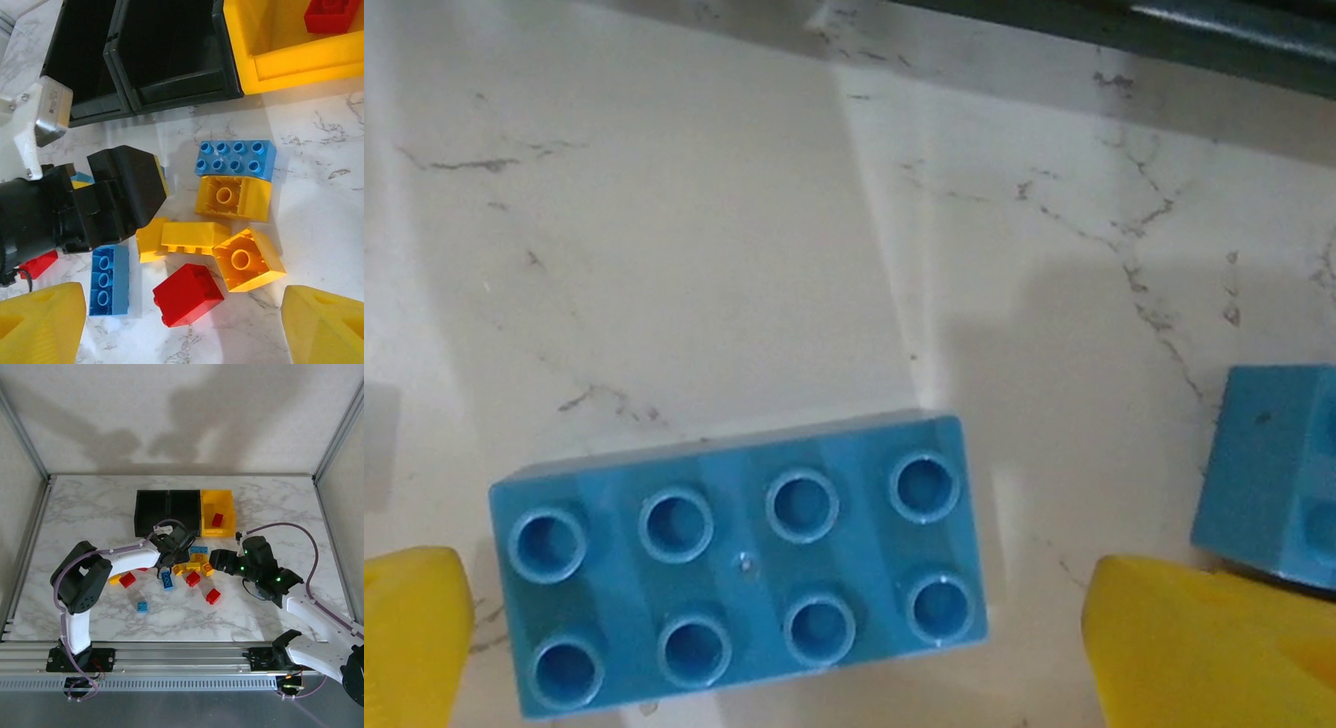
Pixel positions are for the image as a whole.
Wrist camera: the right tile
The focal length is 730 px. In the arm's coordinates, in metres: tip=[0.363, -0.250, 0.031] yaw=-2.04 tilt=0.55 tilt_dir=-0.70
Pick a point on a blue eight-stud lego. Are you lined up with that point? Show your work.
Blue eight-stud lego: pixel (734, 563)
Spot straight below the gripper: (775, 584)
Gap right in the picture ≈ -0.006 m
Gap up in the picture ≈ 0.003 m
Picture right, in the arm's axes = (cos(yaw), sin(yaw)) = (cos(-2.04), sin(-2.04)) = (-0.452, -0.892)
Picture up, in the arm's axes = (-sin(yaw), cos(yaw)) = (0.892, -0.452)
Move = gap right × picture right + gap up × picture up = -0.006 × (-0.452, -0.892) + 0.003 × (0.892, -0.452) = (0.005, 0.004) m
Target = tip + move = (0.363, -0.250) + (0.005, 0.004) = (0.368, -0.246) m
Length of the move = √(0.005² + 0.004²) = 0.006 m
Lined up (within 0.02 m)? 0.006 < 0.02, so yes
